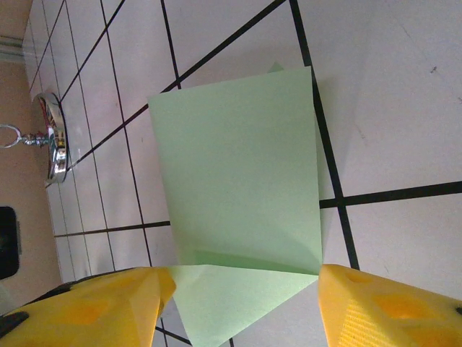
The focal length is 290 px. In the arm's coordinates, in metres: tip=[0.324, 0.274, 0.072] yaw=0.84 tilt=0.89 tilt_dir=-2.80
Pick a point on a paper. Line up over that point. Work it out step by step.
Paper: at (238, 180)
Spot straight below the gripper: (329, 241)
Offset right in the image ≈ -0.046 m
Offset up in the image ≈ 0.027 m
Image right, in the arm's axes = (cos(yaw), sin(yaw)) = (cos(0.84), sin(0.84)) = (0.667, 0.745)
Image up, in the arm's axes = (-sin(yaw), cos(yaw)) = (-0.745, 0.667)
Move = offset right * image right + offset up * image up = -0.046 * (0.667, 0.745) + 0.027 * (-0.745, 0.667) = (-0.051, -0.016) m
Goal = tip + move = (0.324, 0.274) + (-0.051, -0.016) = (0.273, 0.258) m
Distance to move = sqrt((-0.051)^2 + (-0.016)^2) = 0.053 m
Lined up already (within 0.02 m)? 0.053 >= 0.02, so no
